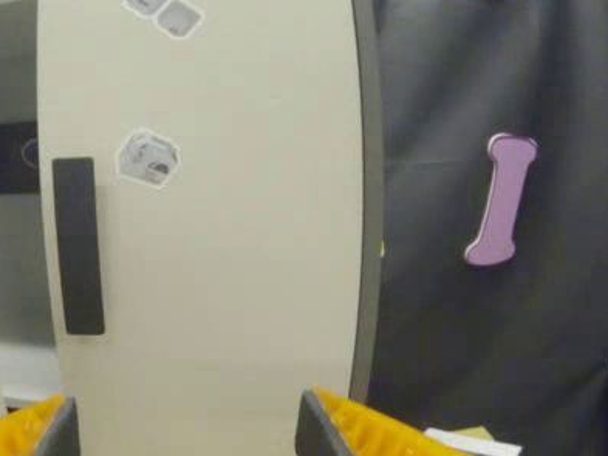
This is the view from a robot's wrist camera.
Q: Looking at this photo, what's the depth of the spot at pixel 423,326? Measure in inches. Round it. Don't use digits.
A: thirty-eight inches
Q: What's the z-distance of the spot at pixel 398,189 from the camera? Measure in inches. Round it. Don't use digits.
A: thirty-six inches
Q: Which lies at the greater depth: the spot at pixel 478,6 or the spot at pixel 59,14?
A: the spot at pixel 478,6
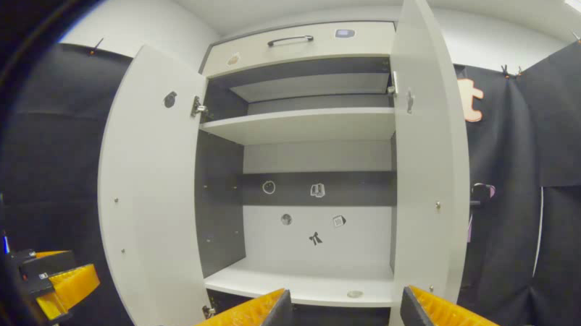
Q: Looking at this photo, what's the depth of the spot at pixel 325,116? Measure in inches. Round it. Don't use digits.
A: nineteen inches
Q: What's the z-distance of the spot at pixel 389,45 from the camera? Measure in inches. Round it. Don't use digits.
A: seventeen inches
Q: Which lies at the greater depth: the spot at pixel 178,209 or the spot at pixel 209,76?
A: the spot at pixel 209,76
